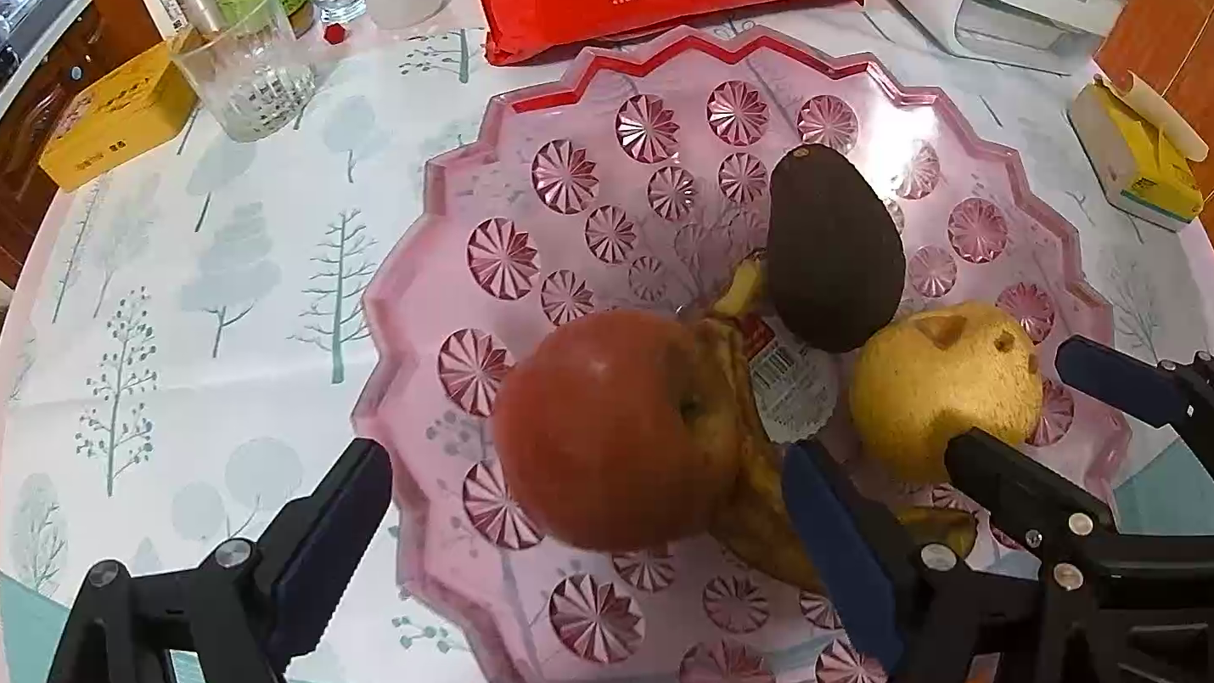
Facing the same way as the lens, would the dark avocado at [835, 251] be off to your right or left?
right

To set a cup at the far left of the pair in the image, next to which object should it go, the dark avocado at [835, 251] or the red fruit at [618, 424]?
the red fruit

